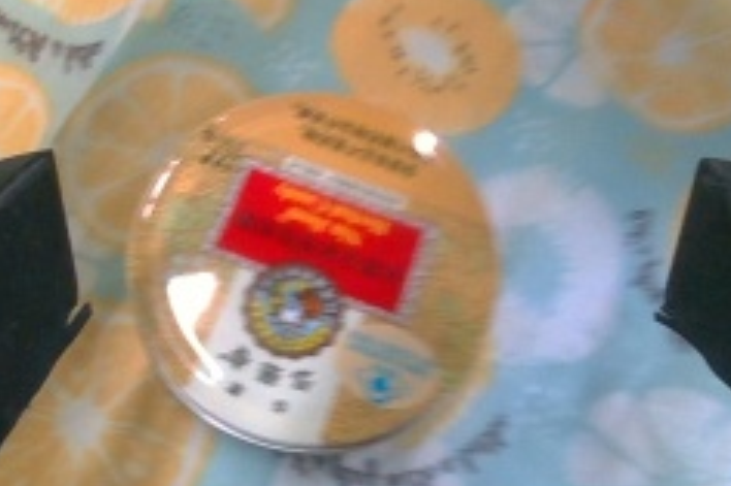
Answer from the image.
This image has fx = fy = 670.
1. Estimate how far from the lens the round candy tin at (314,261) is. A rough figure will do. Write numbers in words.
Thirteen centimetres.
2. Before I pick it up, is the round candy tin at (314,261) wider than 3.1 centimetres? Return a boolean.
True
